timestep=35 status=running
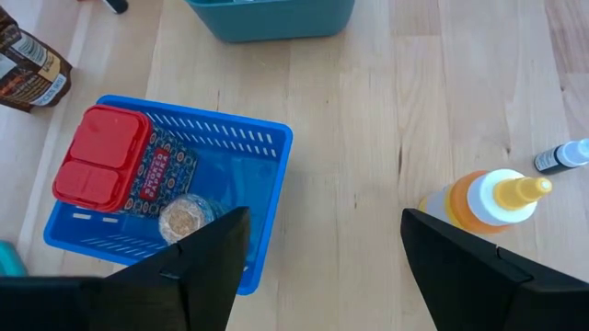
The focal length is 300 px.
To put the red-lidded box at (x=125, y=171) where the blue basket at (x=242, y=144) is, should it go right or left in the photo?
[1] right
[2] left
[1]
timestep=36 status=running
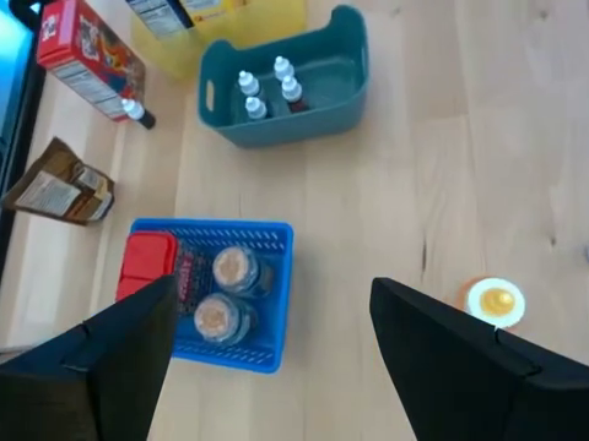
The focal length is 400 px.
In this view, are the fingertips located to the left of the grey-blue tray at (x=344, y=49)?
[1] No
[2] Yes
[2]
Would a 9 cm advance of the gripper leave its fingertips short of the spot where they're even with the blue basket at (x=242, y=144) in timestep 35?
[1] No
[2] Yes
[2]
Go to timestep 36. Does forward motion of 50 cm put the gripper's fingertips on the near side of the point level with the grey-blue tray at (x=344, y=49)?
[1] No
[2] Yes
[1]
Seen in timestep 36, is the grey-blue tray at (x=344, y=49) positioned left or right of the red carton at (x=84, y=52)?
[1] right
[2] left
[1]
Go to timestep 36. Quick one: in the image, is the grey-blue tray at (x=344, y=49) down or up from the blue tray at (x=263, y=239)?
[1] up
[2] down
[1]
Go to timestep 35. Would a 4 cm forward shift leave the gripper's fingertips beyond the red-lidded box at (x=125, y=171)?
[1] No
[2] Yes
[1]
